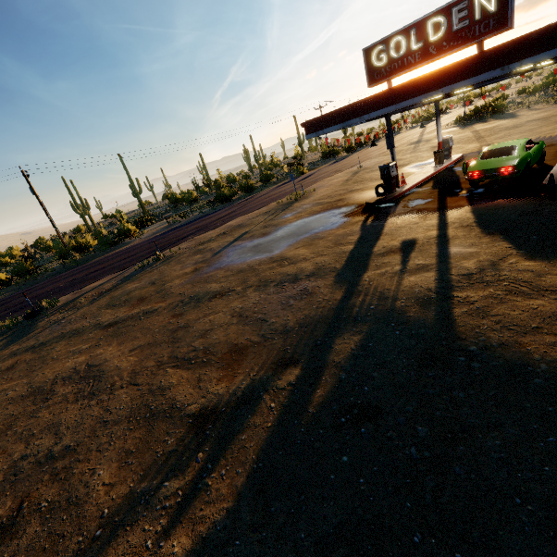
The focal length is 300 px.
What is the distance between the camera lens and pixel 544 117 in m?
25.3

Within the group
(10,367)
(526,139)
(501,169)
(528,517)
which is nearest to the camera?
(528,517)

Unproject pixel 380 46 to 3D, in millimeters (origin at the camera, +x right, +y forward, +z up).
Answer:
(4376, 12546, 9915)

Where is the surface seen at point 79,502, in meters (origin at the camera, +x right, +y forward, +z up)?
(-3.07, 4.62, -3.45)

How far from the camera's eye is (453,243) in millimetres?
8638

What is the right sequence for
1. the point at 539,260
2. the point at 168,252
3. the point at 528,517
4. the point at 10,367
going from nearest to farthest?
the point at 528,517, the point at 539,260, the point at 10,367, the point at 168,252

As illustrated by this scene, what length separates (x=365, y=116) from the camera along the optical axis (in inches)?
486

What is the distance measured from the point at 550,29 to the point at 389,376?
33.7 feet

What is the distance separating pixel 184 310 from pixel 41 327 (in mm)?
7435

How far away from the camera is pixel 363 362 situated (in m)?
5.46

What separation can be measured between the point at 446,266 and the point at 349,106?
8.70 m

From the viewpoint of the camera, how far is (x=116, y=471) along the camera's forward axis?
495 cm

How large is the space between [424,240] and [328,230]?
4794 mm

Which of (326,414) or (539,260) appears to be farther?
(539,260)

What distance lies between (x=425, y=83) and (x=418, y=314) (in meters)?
8.99

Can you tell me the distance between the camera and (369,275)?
8.41 meters

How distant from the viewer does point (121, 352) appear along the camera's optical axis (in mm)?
8638

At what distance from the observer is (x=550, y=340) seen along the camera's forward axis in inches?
186

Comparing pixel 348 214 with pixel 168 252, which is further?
pixel 168 252

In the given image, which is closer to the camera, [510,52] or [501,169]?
[510,52]

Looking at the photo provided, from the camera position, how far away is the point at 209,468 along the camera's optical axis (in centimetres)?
449

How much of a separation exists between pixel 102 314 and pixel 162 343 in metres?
5.34

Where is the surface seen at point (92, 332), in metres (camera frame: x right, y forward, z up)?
(-6.61, 10.64, -1.92)
